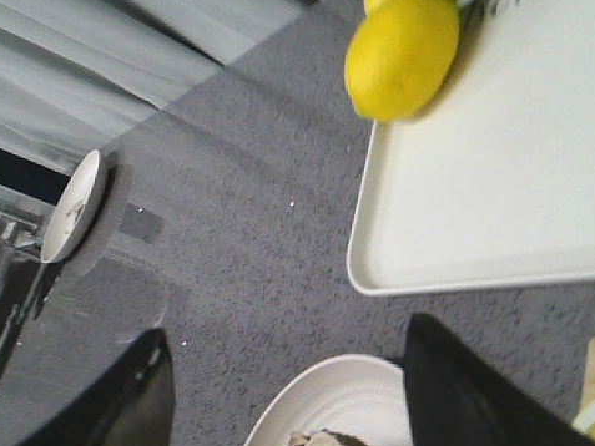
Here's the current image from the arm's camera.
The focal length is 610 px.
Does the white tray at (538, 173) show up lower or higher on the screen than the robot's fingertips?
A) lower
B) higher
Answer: B) higher
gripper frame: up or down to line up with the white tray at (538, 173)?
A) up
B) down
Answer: B) down
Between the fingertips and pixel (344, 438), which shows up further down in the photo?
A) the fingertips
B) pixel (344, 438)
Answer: B) pixel (344, 438)
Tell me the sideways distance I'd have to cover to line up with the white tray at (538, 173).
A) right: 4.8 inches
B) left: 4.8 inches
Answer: A) right: 4.8 inches
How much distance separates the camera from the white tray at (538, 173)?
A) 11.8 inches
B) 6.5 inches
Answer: A) 11.8 inches
